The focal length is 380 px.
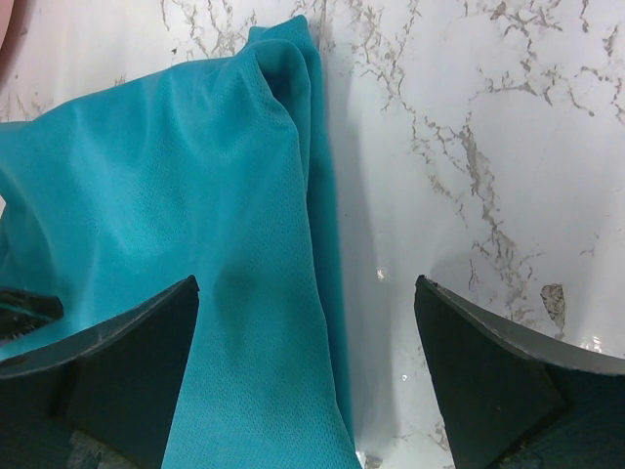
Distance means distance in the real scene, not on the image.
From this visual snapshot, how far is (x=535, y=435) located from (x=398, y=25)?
16.1 cm

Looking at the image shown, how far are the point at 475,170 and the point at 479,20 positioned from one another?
60 mm

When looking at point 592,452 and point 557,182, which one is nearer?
point 592,452

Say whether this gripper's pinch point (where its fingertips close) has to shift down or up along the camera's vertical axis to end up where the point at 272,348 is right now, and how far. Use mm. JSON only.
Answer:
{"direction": "down", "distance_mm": 24}

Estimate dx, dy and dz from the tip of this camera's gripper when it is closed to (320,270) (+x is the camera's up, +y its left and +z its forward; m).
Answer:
(0.005, -0.006, 0.021)

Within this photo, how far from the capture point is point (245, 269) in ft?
0.520

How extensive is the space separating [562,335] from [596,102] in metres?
0.082

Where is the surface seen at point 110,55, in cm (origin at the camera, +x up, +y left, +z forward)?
(12.7, 14.0, 26.6)

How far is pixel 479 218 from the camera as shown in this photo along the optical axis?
0.148m

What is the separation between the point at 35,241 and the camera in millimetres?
224

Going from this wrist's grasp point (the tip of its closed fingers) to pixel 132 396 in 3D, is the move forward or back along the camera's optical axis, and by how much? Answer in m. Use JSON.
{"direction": "back", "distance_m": 0.054}

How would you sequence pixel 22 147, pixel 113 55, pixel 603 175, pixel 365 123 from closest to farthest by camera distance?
1. pixel 603 175
2. pixel 365 123
3. pixel 22 147
4. pixel 113 55

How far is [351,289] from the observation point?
17.2 centimetres

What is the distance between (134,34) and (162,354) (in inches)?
9.18

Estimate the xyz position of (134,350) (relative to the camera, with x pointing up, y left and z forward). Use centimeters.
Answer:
(-2.9, 4.5, 9.6)

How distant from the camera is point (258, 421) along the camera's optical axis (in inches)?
5.97

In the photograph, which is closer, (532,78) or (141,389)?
(141,389)

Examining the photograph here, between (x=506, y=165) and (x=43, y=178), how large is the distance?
232 millimetres

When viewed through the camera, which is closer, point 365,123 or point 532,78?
point 532,78

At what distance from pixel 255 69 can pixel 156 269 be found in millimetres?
107

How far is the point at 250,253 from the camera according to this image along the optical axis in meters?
0.158

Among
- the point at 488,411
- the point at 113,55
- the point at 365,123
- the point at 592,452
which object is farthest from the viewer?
the point at 113,55

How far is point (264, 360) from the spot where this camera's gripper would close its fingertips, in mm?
34

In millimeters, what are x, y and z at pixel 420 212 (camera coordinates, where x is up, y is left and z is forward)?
(10, -46, 159)

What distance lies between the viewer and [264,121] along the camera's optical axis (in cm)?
15.8

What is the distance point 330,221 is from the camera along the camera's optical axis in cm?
17.3

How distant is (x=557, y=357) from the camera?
0.246 feet
